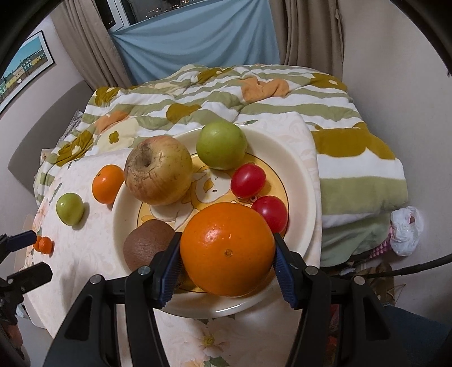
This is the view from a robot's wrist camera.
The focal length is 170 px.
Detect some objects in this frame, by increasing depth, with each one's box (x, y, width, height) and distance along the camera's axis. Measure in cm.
brown kiwi: [123, 219, 52, 53]; 12.3 cm
red cherry tomato: [251, 196, 37, 37]; 12.9 cm
red and yellow apple: [124, 136, 69, 69]; 13.9 cm
red cherry tomato: [231, 163, 35, 35]; 15.4 cm
cream plate: [113, 125, 203, 194]; 15.7 cm
green fruit: [196, 121, 52, 49]; 15.9 cm
striped floral blanket: [34, 64, 373, 165]; 26.8 cm

